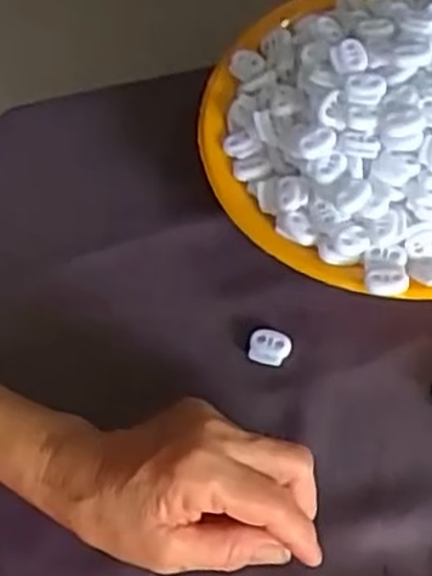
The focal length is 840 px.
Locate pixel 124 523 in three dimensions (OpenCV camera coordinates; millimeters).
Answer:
(-40, 102, 364)

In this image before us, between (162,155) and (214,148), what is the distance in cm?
5.0

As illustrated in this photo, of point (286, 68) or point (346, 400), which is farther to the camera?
point (286, 68)

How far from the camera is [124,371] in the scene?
0.469 meters

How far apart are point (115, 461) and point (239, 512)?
61 mm

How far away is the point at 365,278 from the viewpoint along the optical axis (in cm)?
42.0

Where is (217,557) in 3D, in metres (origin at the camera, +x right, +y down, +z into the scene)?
(0.001, 0.120, 0.371)

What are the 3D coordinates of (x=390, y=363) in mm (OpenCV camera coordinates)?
(92, 40, 439)

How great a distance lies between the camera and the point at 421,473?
15.89 inches

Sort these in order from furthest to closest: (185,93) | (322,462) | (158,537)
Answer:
1. (185,93)
2. (322,462)
3. (158,537)

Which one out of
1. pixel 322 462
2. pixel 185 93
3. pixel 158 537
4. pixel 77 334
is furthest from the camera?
pixel 185 93

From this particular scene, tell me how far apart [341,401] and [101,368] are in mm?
136

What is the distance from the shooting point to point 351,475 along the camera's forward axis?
40.6 centimetres

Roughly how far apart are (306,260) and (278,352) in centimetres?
5.1

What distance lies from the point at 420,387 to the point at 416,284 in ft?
0.183

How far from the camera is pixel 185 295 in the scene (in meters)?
0.493

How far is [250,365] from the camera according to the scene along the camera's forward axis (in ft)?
1.482

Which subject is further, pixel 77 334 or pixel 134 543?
pixel 77 334

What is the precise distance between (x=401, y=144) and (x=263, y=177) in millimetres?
79

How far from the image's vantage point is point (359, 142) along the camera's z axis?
17.58 inches

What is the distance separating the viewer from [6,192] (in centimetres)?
54.7

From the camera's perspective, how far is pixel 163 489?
35.7 cm
